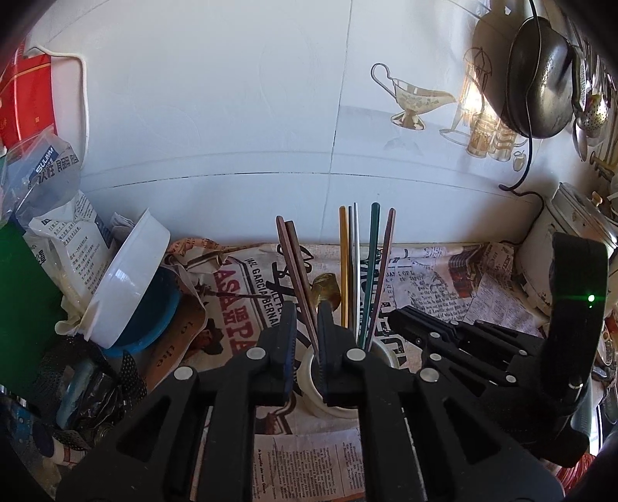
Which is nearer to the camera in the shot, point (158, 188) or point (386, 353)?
point (386, 353)

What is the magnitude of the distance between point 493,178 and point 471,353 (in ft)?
1.21

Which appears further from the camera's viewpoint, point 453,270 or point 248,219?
point 453,270

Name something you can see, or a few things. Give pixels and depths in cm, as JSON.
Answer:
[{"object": "tiled wall", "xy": [232, 116], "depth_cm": 23.9}, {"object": "blue bowl", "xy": [154, 309], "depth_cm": 25.6}]

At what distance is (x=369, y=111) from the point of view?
0.25 m

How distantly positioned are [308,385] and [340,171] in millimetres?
263

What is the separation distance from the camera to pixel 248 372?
0.07m

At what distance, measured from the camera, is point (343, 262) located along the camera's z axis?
217mm

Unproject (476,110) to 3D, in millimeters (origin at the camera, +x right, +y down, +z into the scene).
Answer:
(254, -210, 247)

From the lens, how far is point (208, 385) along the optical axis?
0.07 m

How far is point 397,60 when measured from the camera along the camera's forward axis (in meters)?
0.20

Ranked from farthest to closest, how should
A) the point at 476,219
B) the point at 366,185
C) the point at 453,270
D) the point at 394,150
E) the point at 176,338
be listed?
the point at 453,270 → the point at 476,219 → the point at 366,185 → the point at 394,150 → the point at 176,338

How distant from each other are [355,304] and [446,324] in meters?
0.09

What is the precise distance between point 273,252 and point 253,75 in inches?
9.52

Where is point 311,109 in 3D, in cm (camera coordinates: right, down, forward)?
(0.2, -16.5, 24.8)

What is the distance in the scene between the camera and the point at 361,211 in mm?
361

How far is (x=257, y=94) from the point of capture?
226 mm

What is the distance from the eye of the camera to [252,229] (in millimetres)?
358
